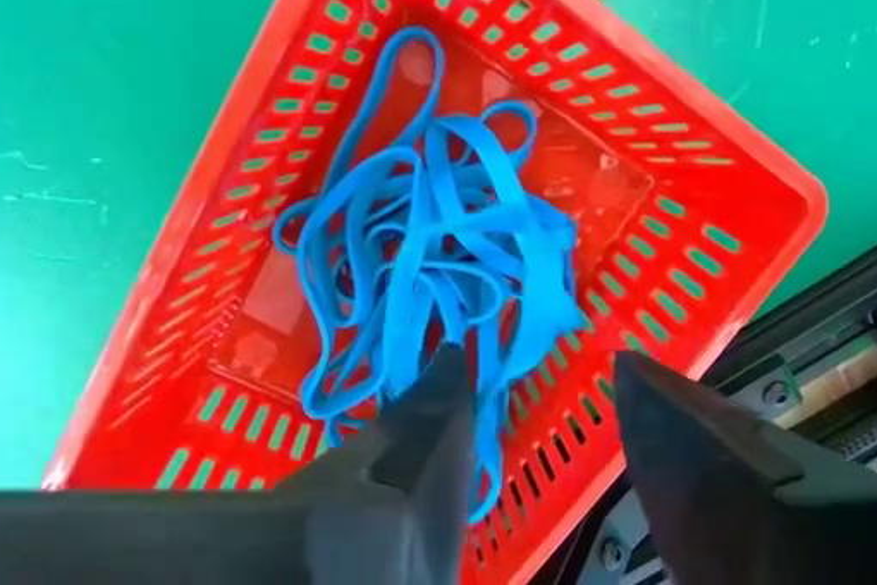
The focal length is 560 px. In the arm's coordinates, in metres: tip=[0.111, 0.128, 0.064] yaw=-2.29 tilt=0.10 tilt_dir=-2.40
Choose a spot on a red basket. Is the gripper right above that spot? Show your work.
Red basket: at (695, 207)
Where the gripper would land: (524, 278)
Error right in the image ≈ 0.046 m
Error up in the image ≈ 0.020 m
Image right, in the arm's axes = (cos(yaw), sin(yaw)) = (cos(-2.29), sin(-2.29)) = (-0.659, -0.752)
Image up, in the arm's axes = (-sin(yaw), cos(yaw)) = (0.752, -0.659)
Move = error right × image right + error up × image up = 0.046 × (-0.659, -0.752) + 0.020 × (0.752, -0.659) = (-0.015, -0.048) m
New position = tip + move = (0.111, 0.128) + (-0.015, -0.048) = (0.096, 0.080) m
Length of the move = √((-0.015)² + (-0.048)²) = 0.050 m
Lined up (within 0.02 m)? 0.050 ≥ 0.02, so no
